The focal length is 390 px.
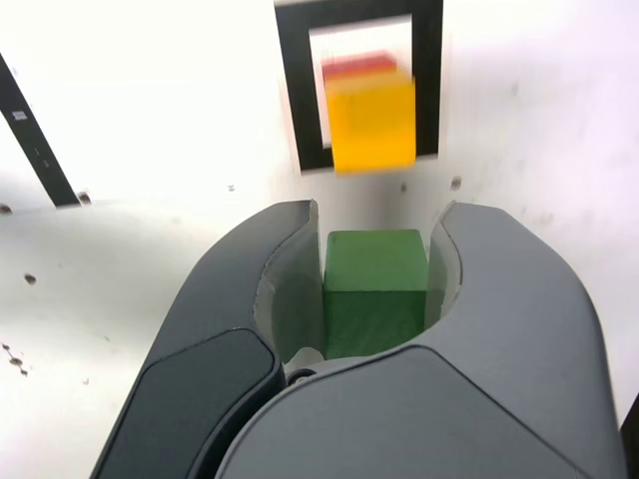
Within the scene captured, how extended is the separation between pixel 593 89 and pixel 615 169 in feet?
0.22

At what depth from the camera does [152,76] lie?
244 millimetres

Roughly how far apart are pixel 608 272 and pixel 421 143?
0.21 meters

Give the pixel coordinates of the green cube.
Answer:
[375, 289]

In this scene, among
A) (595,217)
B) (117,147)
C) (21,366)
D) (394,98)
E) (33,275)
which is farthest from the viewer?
(21,366)

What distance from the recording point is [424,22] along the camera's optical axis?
22.9cm

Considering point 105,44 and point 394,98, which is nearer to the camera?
point 394,98

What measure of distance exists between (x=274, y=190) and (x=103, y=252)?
0.15 m

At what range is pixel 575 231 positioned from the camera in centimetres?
30.6

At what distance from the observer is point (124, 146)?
26.8 cm

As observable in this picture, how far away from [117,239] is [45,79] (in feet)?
0.40

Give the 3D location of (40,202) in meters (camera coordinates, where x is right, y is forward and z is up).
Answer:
(-0.207, 0.290, 0.029)

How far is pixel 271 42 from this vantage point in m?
0.23

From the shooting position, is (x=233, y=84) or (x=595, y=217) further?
(x=595, y=217)

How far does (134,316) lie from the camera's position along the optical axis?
353 mm

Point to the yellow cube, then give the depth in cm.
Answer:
(372,125), 18.1 cm

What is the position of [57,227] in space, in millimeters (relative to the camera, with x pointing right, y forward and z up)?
(-202, 302, 10)

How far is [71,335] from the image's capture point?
1.201 ft

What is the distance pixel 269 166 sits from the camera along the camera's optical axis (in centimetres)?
27.6
